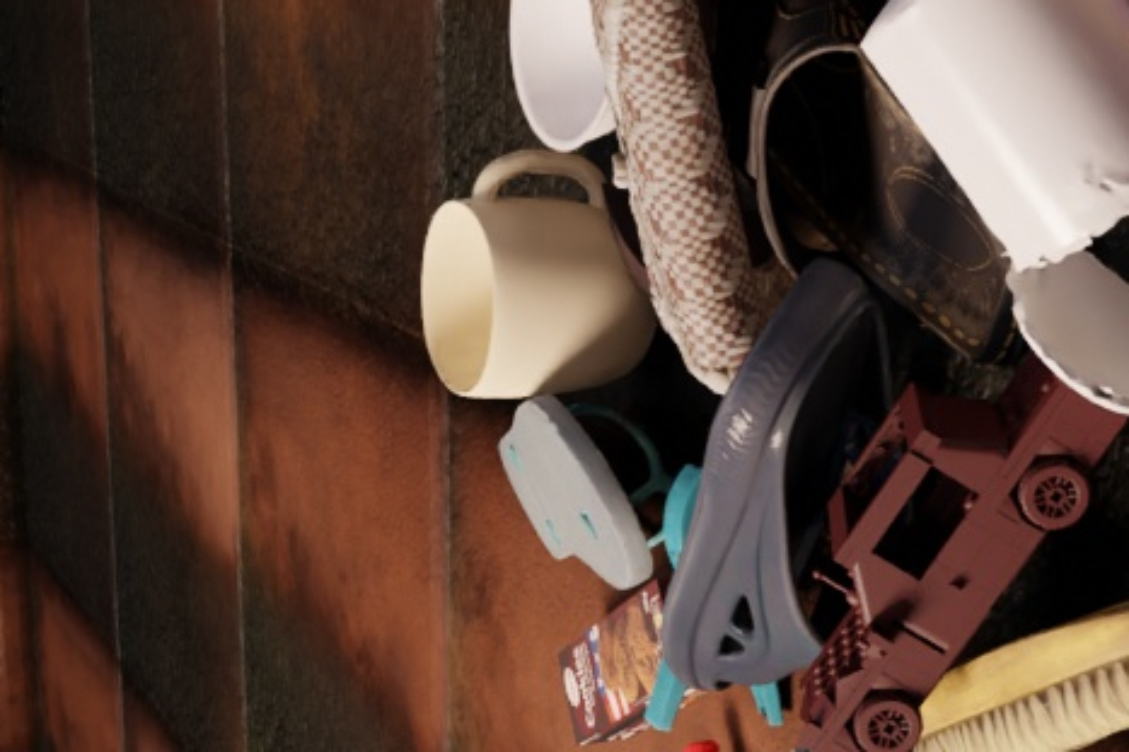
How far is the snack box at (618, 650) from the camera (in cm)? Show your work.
Edge pixels: (623, 594), (614, 742)
Actual span parallel to the image plane ≈ 7.5 cm
Apparent span = √((623 - 614)² + (742 - 594)²) = 148 px
Focal length ≈ 2220 px
Depth = focal length · actual span / apparent span = 2220 · 7.5 / 148 = 112.5 cm
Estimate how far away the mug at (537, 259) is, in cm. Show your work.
Edge pixels: (530, 148), (530, 397)
Actual span parallel to the image plane ≈ 12.2 cm
Apparent span = 397 - 148 = 249 px
Depth = focal length · actual span / apparent span = 2220 · 12.2 / 249 = 108.8 cm
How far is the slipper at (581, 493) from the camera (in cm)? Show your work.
Edge pixels: (610, 411), (610, 587)
Actual span parallel to the image plane ≈ 8.8 cm
Apparent span = 587 - 411 = 176 px
Depth = focal length · actual span / apparent span = 2220 · 8.8 / 176 = 111.0 cm
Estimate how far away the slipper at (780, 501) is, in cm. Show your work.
Edge pixels: (846, 264), (731, 688)
Actual span parallel to the image plane ≈ 17.3 cm
Apparent span = √((846 - 731)² + (688 - 264)²) = 439 px
Depth = focal length · actual span / apparent span = 2220 · 17.3 / 439 = 87.5 cm
